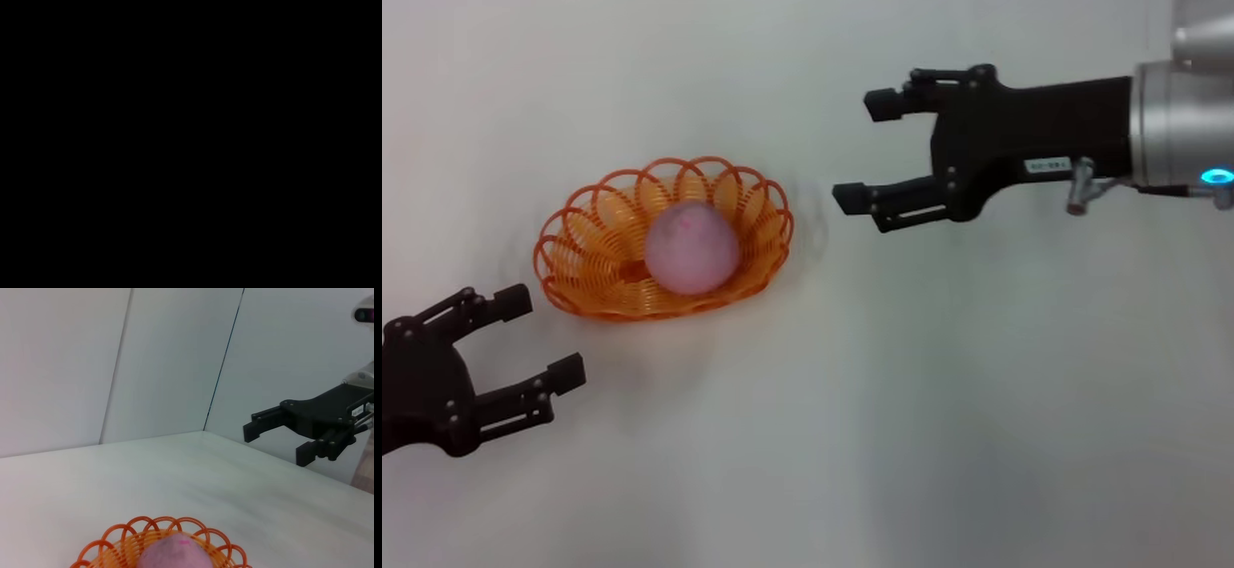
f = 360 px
distance between the basket at (125, 539) and the spot at pixel (247, 367) = 61.5 cm
distance between the spot at pixel (295, 496) and the peach at (175, 553) = 39.9 cm
distance between the spot at pixel (353, 349) and the spot at pixel (354, 324) = 4.9 cm
